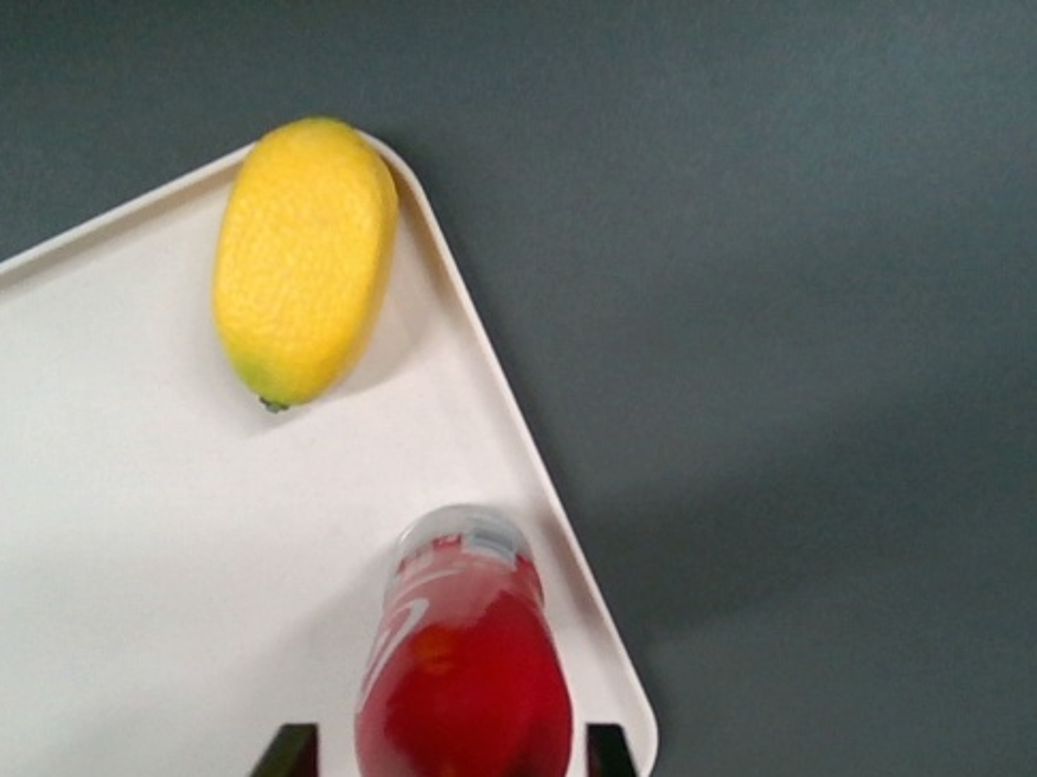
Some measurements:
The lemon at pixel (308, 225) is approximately 0.047 m in width.
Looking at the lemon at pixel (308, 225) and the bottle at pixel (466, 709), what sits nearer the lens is the bottle.
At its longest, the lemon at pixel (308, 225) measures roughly 0.084 m.
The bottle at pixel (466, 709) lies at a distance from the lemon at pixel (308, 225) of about 0.139 m.
